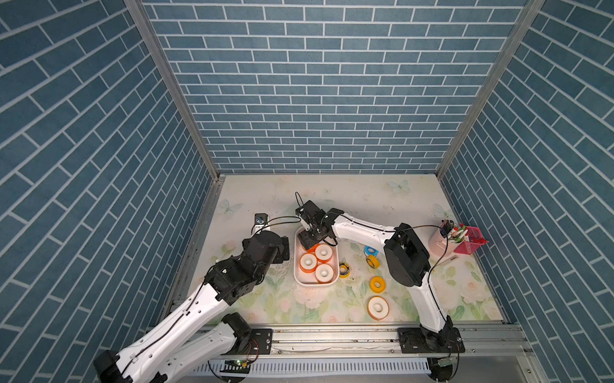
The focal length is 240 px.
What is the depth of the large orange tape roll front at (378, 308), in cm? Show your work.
Edge pixels: (368, 303), (388, 313)
Real size ≈ 7.3 cm
Size in pixels = √((388 − 368)² + (313 − 303)²) = 22 px
Distance = focal length × real size ÷ size in pixels = 240 × 7.3 ÷ 22 = 79.6 cm
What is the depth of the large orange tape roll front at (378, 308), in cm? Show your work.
Edge pixels: (373, 318), (383, 297)
Real size ≈ 7.6 cm
Size in pixels = √((383 − 373)² + (318 − 297)²) = 23 px
Distance = focal length × real size ÷ size in pixels = 240 × 7.6 ÷ 23 = 79.3 cm
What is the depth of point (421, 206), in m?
1.12
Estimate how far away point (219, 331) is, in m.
0.62
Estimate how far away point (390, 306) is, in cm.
82.7
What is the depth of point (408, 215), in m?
1.08
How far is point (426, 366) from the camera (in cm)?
71.8
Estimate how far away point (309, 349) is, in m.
0.74
